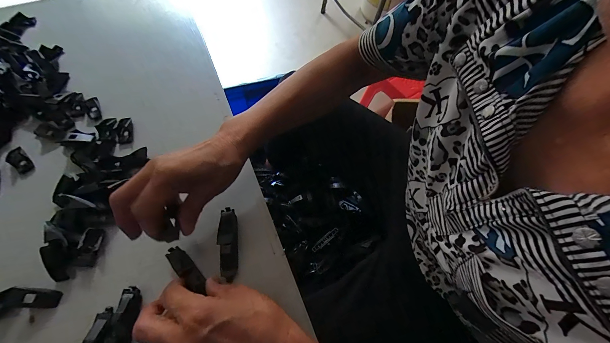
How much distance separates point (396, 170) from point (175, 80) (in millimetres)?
473

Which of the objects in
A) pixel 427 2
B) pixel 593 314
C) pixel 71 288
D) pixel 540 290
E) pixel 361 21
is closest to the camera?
pixel 593 314

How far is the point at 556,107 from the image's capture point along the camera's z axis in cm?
16.7

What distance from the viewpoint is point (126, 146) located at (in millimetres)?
358

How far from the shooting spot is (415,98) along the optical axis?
0.647 metres

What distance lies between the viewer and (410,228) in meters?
0.406

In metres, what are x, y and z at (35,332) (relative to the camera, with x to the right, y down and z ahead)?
(-0.275, 0.165, 0.263)

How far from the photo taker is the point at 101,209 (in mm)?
313

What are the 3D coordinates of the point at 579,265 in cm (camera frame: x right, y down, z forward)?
(15.6, 5.4, 14.6)

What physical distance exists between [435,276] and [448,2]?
1.117 ft

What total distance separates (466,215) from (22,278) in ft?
1.550

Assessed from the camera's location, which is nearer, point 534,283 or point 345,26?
point 534,283

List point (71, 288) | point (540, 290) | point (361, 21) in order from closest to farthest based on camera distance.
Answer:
point (540, 290), point (71, 288), point (361, 21)

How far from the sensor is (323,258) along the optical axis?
1.861ft

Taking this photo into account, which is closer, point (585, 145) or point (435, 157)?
point (585, 145)

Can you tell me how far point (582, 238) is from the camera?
0.476 feet

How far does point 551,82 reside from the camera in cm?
16.4

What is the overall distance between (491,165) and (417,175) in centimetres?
12.7

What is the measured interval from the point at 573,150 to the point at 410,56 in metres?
0.175

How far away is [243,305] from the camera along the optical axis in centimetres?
22.5

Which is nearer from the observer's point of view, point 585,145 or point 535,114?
point 585,145

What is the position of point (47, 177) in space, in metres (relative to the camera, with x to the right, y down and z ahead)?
(-0.336, 0.007, 0.337)

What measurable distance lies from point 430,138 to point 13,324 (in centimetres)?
48.2
